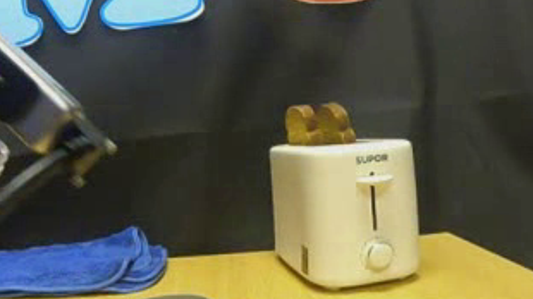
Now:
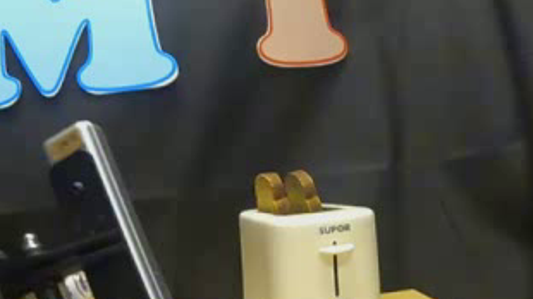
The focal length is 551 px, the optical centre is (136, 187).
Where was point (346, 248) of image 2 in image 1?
[384, 178]
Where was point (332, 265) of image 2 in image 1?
[370, 197]
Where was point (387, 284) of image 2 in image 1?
[424, 223]
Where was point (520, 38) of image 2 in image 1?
out of view
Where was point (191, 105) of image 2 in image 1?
[217, 42]
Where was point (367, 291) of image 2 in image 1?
[406, 226]
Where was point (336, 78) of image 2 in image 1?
[364, 17]
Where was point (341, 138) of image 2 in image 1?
[371, 76]
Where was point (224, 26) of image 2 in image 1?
out of view
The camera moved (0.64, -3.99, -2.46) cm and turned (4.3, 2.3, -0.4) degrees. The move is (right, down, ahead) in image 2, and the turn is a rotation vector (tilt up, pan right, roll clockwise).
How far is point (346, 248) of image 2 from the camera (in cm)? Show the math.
In image 1: (384, 178)
Lens distortion: too large to triangulate
Depth ≈ 53.3 cm
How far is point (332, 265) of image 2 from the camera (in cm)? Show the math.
In image 1: (370, 197)
Lens distortion: too large to triangulate
Depth ≈ 54.0 cm
